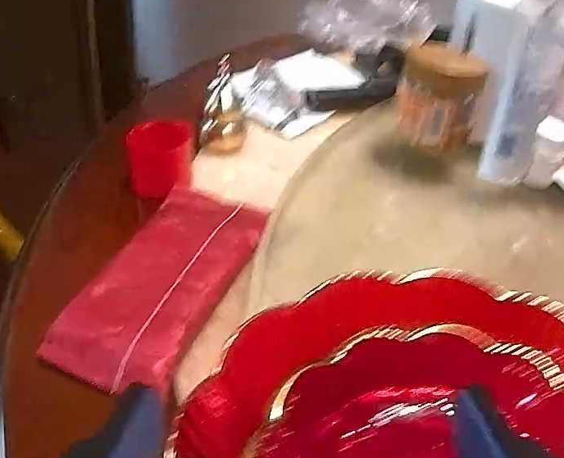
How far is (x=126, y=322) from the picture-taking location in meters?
0.27

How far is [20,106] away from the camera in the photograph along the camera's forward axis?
112.6 centimetres

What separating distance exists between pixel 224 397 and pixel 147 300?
0.12 meters

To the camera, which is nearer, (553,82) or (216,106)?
(553,82)

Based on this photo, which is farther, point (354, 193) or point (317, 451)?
point (354, 193)

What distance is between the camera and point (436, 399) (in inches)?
8.17

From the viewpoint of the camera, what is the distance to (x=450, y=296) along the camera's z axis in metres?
0.22

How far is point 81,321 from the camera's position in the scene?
10.55 inches

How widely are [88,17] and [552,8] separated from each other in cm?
139.5

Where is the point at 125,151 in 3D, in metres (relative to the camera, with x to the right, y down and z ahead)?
(-0.142, -0.071, 0.440)

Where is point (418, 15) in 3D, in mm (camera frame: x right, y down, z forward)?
(189, -305, 652)

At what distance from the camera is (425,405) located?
8.11 inches

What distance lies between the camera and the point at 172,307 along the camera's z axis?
0.28m

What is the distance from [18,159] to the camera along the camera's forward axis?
1.14m

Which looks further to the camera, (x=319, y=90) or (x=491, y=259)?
(x=319, y=90)

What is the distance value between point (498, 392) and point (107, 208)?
0.992 feet

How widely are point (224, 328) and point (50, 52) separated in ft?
3.99

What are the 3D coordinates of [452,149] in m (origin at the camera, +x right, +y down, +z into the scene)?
(0.141, -0.067, 0.400)

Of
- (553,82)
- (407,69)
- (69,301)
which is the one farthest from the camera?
(407,69)

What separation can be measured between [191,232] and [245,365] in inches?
6.34

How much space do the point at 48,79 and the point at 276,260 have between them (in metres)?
1.18

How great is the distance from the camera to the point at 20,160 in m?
1.15

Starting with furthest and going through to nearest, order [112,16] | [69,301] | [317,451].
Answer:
[112,16], [69,301], [317,451]
